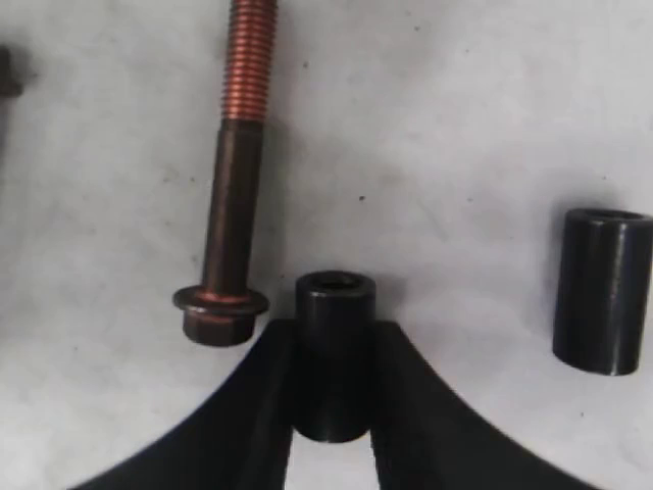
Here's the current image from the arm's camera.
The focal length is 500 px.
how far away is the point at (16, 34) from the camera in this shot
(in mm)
About 106 millimetres from the camera.
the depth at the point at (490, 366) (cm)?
Estimated at 12.3 centimetres.
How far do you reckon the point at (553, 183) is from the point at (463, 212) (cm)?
Close to 2.1 centimetres.
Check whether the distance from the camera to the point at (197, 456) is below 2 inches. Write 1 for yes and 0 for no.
0
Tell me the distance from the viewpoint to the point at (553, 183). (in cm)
Estimated at 11.5 centimetres.
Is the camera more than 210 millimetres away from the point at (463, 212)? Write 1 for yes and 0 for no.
0
